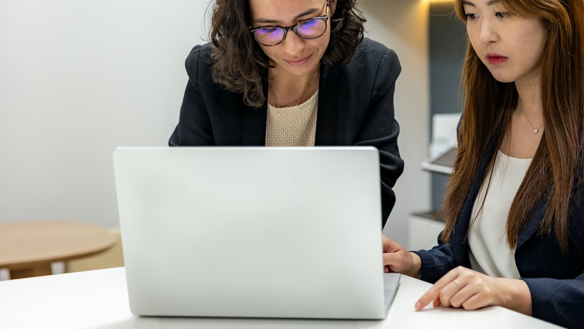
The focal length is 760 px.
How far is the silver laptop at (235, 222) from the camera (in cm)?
103.2
